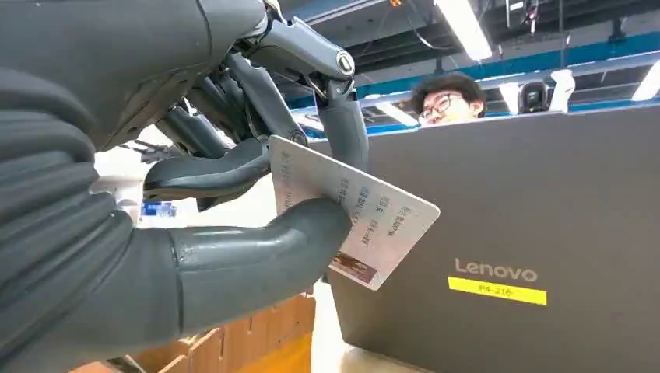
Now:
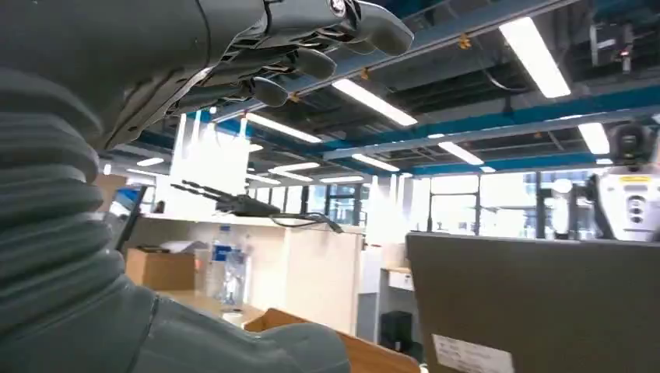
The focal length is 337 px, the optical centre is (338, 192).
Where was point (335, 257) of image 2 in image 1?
[260, 198]
